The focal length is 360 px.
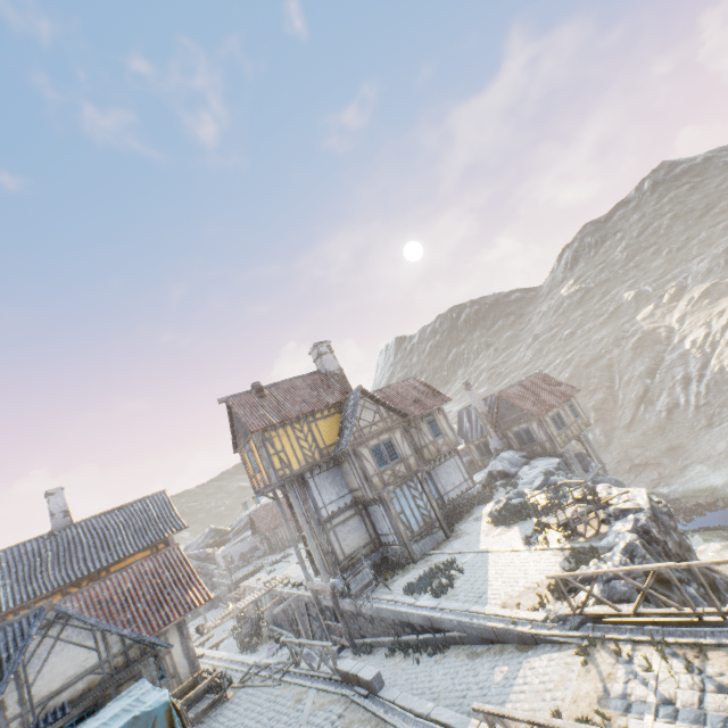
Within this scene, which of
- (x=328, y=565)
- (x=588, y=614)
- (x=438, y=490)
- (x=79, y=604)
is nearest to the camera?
(x=588, y=614)

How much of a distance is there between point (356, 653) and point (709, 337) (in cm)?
5676

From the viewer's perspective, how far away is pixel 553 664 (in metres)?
8.70

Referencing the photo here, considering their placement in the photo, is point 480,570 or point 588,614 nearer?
point 588,614

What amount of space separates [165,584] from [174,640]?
2.47m

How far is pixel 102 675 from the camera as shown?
11094 mm

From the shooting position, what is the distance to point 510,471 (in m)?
26.5

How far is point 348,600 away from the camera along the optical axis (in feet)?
56.2

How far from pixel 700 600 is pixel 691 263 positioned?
84.1m

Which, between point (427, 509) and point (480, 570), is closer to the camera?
point (480, 570)

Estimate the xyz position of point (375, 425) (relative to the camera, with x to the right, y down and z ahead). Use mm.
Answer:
(724, 3760, 22078)

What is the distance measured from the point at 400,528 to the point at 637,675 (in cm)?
1328

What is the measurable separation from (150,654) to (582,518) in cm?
1562

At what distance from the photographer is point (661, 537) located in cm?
1214

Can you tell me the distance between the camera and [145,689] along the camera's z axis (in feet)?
33.0

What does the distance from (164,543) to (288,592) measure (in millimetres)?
9288

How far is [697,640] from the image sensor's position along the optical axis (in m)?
7.20

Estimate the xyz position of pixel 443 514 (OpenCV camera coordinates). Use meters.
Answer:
(5.04, 9.61, 23.20)

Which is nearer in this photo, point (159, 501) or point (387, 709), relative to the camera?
point (387, 709)

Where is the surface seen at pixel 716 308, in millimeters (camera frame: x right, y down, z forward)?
(49961, -7829, 51656)

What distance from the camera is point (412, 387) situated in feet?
90.5

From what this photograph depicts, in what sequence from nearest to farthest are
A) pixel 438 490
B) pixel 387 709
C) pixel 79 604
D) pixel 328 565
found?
1. pixel 387 709
2. pixel 79 604
3. pixel 328 565
4. pixel 438 490

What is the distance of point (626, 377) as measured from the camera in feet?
177
